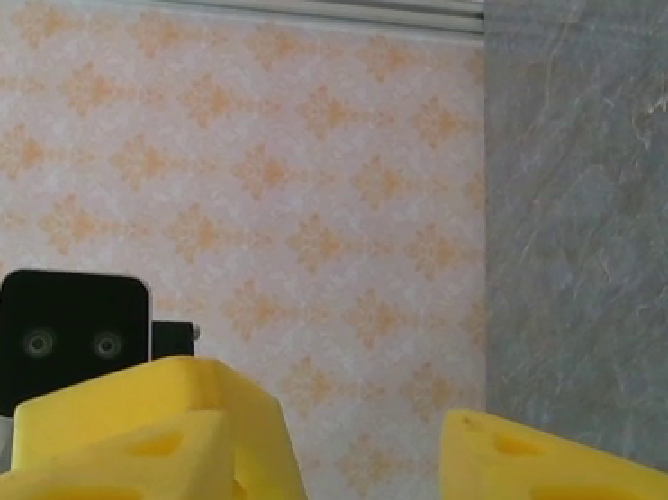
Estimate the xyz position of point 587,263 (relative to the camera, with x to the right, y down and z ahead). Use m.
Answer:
(0.167, 0.008, 0.465)

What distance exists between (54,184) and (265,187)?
21.0cm

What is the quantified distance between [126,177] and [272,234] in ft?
0.522

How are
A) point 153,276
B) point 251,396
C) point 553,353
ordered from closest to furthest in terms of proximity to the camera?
point 251,396, point 553,353, point 153,276

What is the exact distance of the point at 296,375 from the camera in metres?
0.710

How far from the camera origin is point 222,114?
28.73 inches

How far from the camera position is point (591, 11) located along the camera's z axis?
469mm

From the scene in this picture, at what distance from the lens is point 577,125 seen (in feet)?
1.593

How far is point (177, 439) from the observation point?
8.4cm

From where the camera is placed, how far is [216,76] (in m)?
0.733

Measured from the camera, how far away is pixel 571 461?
7.8 cm

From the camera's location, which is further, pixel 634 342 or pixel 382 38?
pixel 382 38

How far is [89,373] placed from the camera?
0.196m

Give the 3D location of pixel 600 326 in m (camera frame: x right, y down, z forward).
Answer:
(0.167, 0.047, 0.447)

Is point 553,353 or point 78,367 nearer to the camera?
point 78,367

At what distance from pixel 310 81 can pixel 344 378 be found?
311mm

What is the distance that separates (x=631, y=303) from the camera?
16.18 inches

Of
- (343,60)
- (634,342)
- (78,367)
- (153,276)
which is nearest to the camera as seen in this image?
(78,367)

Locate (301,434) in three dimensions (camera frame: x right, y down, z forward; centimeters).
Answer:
(-3.2, 17.8, 70.5)

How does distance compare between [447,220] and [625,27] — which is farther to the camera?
[447,220]

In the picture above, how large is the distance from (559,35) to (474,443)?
502 millimetres

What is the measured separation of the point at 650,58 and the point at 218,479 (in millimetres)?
389

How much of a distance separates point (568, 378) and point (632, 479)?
43.8cm
